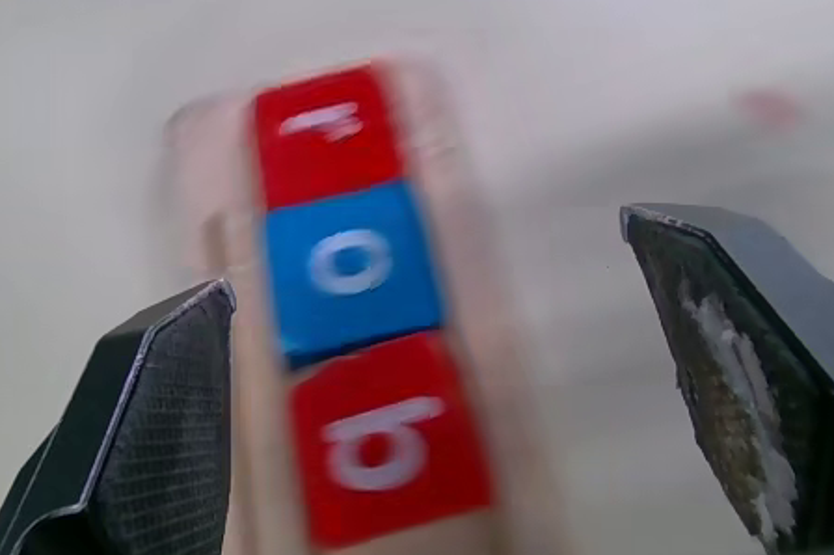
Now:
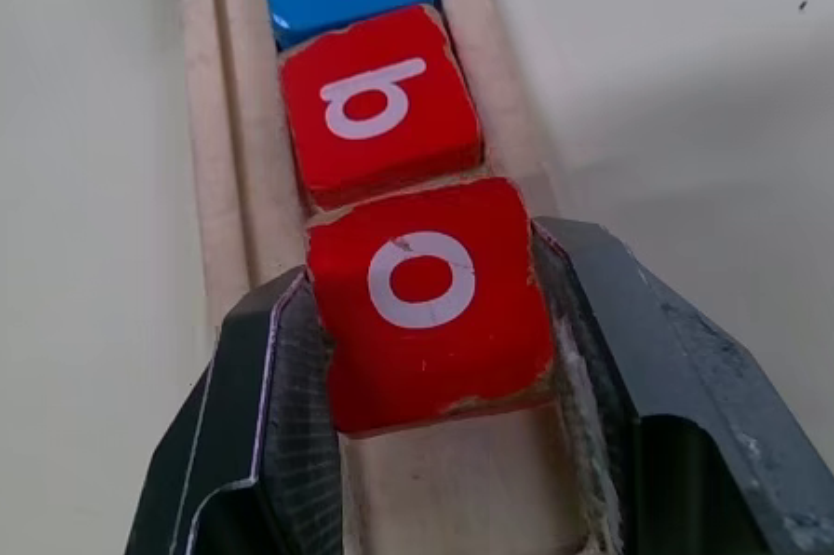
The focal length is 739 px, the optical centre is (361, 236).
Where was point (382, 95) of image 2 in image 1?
[392, 440]
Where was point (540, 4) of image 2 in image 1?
[553, 311]
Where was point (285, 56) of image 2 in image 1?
[292, 382]
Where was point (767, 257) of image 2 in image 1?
out of view
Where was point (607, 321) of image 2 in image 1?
on the gripper
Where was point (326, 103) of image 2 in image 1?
[334, 443]
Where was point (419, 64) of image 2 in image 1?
[431, 404]
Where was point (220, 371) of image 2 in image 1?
on the gripper
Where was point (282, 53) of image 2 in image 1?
[288, 373]
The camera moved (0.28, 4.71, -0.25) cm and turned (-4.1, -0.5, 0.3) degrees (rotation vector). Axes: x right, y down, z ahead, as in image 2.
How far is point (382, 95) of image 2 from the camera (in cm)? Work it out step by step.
In image 1: (392, 440)
Lens distortion: small
Corrected for the turn = (392, 440) rotated by (4.1, 0.5, -0.3) degrees = (399, 384)
Disparity in y = 384 − 95 = 289 px
Pixels from centre = 384 − 236 = 148 px
Depth = (focal length × move down − pixels from centre × move ahead) / disparity = (739 × 4.71 − 148 × (-0.25)) / 289 = (3480.69 − (-37)) / 289 = 3517.69 / 289 = 12.2 cm
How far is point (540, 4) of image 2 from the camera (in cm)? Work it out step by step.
In image 1: (553, 311)
Lens distortion: small
Corrected for the turn = (553, 311) rotated by (4.1, 0.5, -0.3) degrees = (559, 257)
Disparity in y = 257 − 4 = 253 px
Pixels from centre = 257 − 236 = 21 px
Depth = (focal length × move down − pixels from centre × move ahead) / disparity = (739 × 4.71 − 21 × (-0.25)) / 253 = (3480.69 − (-5.25)) / 253 = 3485.94 / 253 = 13.8 cm
